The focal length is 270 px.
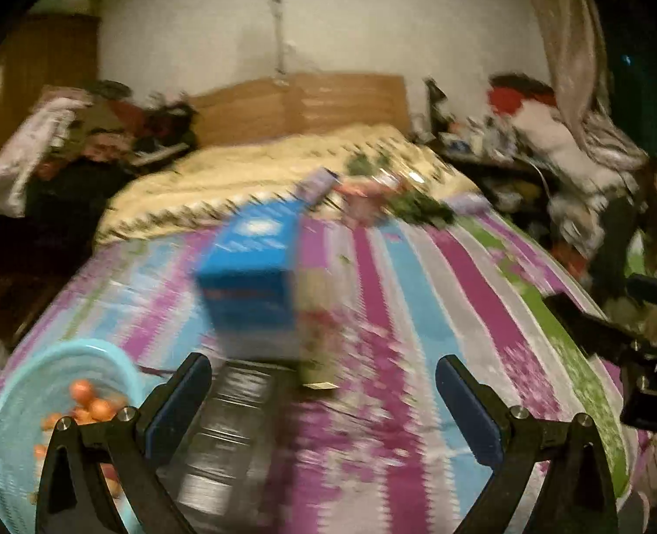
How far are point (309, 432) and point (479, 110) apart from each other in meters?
2.168

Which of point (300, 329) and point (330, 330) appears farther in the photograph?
point (330, 330)

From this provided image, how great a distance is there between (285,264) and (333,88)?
1716mm

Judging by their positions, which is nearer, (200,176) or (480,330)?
(480,330)

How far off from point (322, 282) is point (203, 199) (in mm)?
565

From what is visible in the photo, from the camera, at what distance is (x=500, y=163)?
106.6cm

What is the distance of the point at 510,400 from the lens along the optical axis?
0.822ft

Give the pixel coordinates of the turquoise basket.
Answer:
(17, 430)

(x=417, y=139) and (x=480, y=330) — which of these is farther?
(x=417, y=139)

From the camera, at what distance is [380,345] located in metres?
0.356

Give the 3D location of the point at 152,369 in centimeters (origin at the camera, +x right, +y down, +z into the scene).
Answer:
(-26.9, 15.3, 32.2)

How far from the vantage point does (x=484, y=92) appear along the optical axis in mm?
1434

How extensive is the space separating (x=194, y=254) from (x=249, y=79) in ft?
4.832

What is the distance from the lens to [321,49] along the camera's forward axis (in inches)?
52.44

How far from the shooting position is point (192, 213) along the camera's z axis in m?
0.743

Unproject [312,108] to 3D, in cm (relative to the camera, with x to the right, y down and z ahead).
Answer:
(-10.2, -102.1, 151.7)

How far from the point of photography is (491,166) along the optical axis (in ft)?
3.555

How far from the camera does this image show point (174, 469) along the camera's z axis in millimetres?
131
